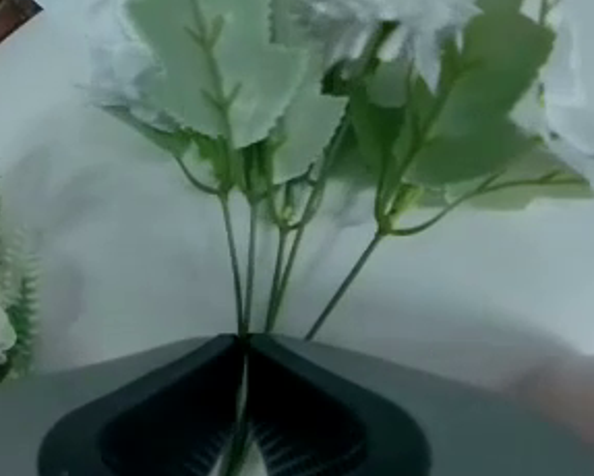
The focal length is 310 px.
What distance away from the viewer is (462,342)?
3.82 inches

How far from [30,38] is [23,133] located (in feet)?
0.457

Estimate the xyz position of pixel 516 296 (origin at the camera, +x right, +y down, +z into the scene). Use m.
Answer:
(0.071, 0.021, 0.095)

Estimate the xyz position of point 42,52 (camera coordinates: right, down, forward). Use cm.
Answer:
(-22.5, -16.0, 19.1)

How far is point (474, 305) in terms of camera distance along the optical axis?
3.84 inches

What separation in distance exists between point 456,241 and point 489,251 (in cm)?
1.2

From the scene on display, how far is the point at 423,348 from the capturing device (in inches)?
3.92

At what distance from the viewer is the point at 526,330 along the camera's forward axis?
0.093 m

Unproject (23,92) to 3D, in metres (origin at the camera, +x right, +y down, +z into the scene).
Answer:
(-0.231, -0.118, 0.185)

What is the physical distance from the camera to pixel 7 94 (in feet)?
0.634

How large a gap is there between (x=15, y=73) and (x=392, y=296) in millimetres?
354

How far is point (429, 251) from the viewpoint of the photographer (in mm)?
103

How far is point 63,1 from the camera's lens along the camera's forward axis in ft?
0.652

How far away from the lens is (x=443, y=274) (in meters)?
0.101

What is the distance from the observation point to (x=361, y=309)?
0.347 ft
